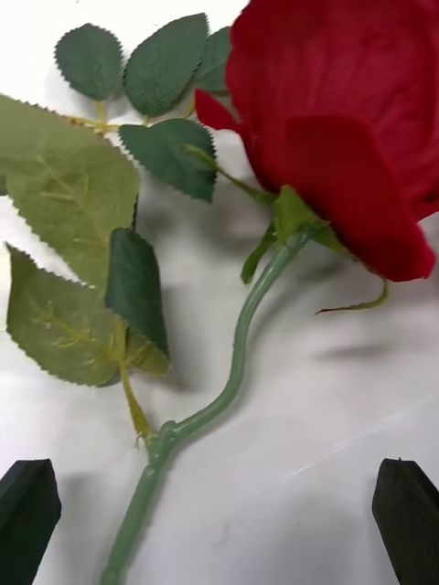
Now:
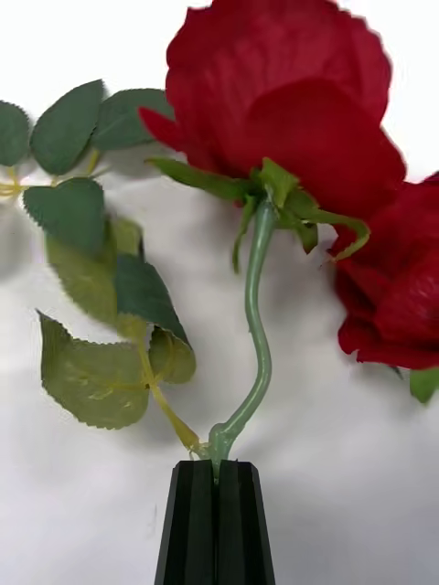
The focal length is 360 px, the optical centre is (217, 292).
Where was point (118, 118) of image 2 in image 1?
[227, 55]
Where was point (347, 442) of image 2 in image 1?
out of view
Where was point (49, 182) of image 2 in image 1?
[142, 122]
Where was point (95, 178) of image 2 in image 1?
[192, 124]
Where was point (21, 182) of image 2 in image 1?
[109, 121]
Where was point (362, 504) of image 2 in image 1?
out of view
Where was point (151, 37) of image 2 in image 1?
out of view
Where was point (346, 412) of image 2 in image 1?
out of view
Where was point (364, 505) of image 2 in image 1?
out of view
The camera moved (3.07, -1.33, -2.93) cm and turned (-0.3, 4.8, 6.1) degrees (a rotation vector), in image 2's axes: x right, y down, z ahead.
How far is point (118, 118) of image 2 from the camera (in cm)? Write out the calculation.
Same point in image 1: (227, 55)
Lens distortion: small
With the camera's turn undone = (227, 55) rotated by (0.3, -4.8, -6.1) degrees = (171, 53)
Parallax in y = 53 - 118 = -65 px
Pixels from centre = 53 - 292 = -239 px
Depth = (focal length * move down - pixels from centre * move ahead) / parallax = (360 * (-1.33) - (-239) * (-2.93)) / (-65) = (-478.8 - 700.27) / (-65) = -1179.07 / (-65) = 18.1 cm
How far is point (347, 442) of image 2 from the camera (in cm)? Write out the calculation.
Same point in image 1: out of view, so can't triangulate
Estimated depth ~ 15.6 cm
